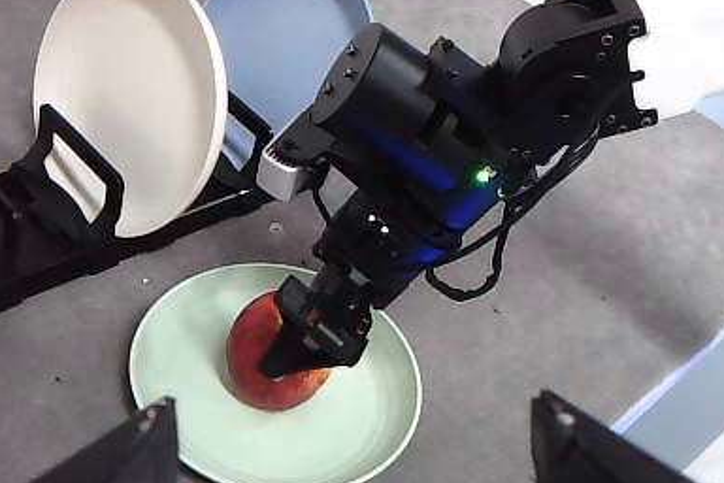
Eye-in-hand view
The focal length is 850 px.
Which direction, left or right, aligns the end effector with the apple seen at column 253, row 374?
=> Left.
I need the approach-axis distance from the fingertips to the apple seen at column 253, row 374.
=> 15.0 inches.
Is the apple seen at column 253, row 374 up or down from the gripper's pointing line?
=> Down.
